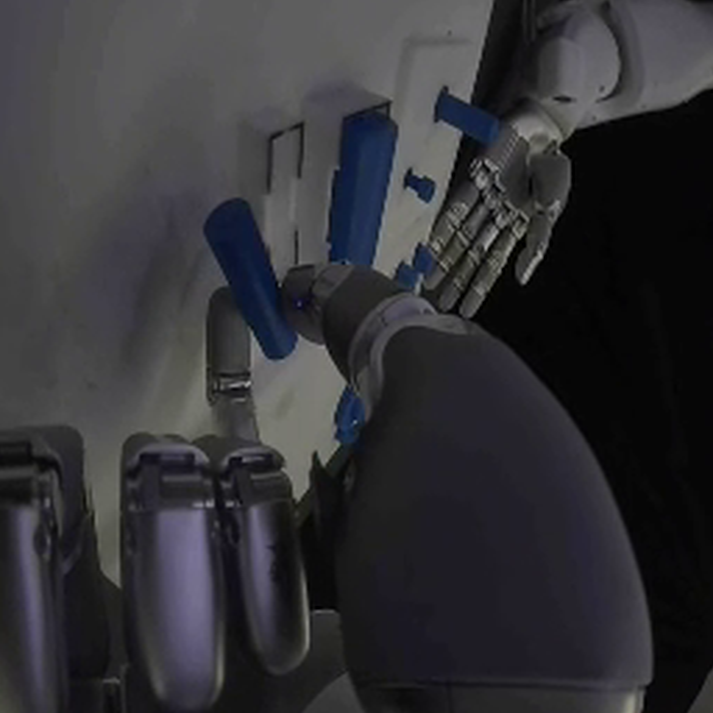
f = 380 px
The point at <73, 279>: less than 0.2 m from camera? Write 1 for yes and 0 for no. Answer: 1
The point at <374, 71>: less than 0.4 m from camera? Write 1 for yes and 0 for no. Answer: 1
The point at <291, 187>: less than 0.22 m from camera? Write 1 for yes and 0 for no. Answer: 1
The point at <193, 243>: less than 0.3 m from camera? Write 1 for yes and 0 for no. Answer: 1
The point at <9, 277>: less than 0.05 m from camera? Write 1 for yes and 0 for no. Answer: 0
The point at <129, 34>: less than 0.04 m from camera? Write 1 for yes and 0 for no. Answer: 0
